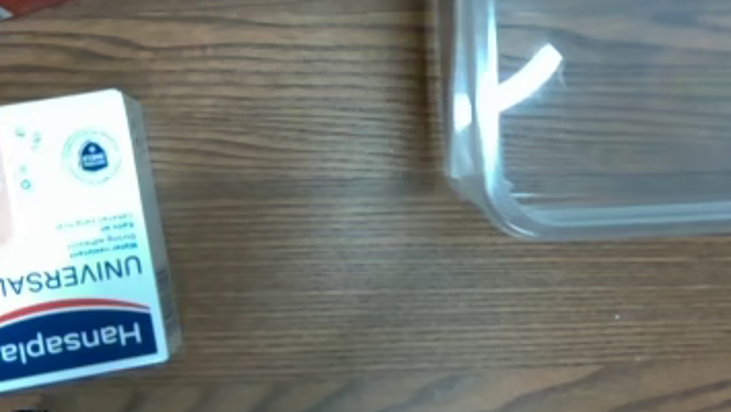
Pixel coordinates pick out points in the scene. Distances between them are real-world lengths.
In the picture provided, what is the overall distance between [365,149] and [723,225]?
0.176 meters

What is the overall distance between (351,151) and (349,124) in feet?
0.039

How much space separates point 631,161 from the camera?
312 millimetres

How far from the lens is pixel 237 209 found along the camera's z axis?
0.295 metres

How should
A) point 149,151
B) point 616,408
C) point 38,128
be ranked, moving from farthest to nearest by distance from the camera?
point 616,408 > point 149,151 > point 38,128

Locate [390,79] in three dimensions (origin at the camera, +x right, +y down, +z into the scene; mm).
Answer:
(11, -57, 301)

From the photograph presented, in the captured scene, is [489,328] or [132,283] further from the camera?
[489,328]

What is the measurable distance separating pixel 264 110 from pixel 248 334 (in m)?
0.099

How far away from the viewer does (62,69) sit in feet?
0.939

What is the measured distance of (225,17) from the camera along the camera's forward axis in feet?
0.961

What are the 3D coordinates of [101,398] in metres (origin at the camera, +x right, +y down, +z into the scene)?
(-0.114, 0.084, 0.289)

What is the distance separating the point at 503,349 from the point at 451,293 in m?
0.036

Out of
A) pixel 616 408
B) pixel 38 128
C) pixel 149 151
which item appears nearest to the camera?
pixel 38 128

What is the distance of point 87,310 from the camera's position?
0.255 metres

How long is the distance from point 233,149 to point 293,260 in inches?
2.18

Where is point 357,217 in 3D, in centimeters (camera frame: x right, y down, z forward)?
(-0.4, 0.5, 30.0)

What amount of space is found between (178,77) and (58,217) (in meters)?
0.079

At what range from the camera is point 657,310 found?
315 millimetres

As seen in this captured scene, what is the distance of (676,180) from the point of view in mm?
315

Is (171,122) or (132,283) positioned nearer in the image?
(132,283)

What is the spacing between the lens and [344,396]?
0.300 metres

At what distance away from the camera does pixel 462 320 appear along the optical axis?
30.5 cm
